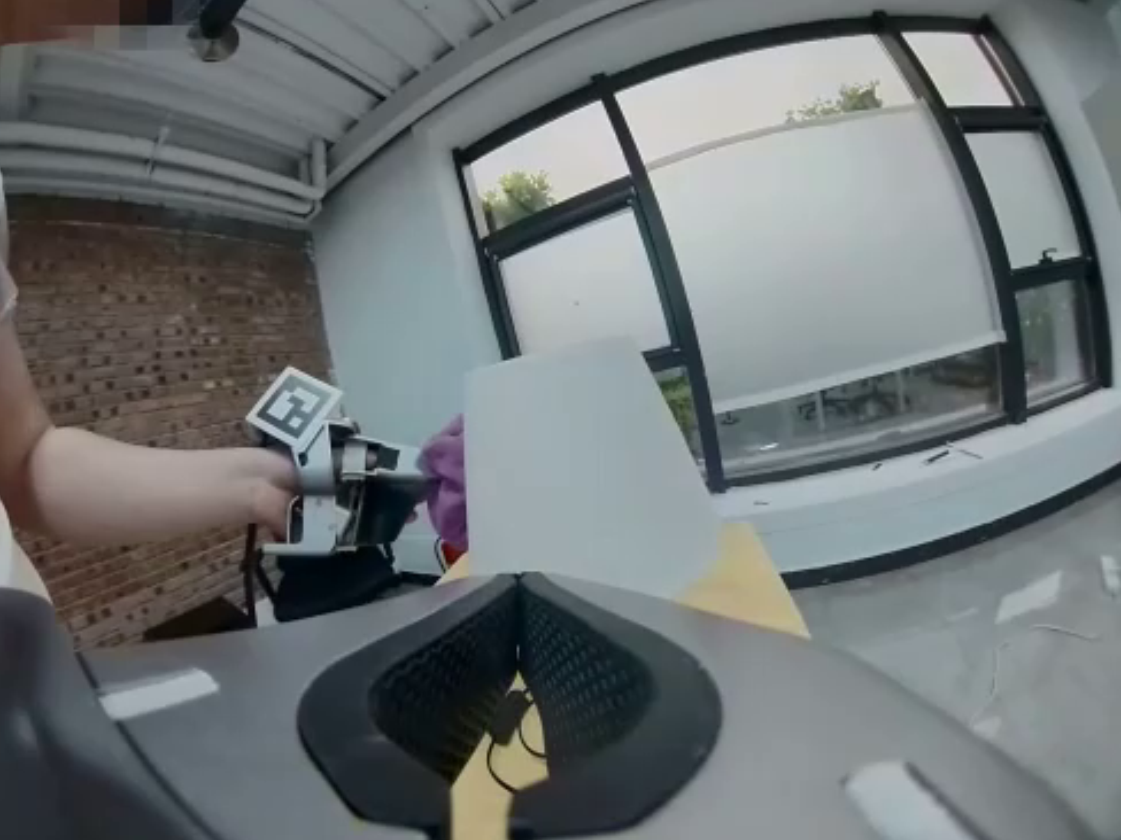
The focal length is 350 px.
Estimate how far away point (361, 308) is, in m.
1.99
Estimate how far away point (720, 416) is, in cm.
152.8
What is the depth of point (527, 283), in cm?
180.4
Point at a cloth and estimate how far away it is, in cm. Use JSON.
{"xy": [439, 460], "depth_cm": 30.3}
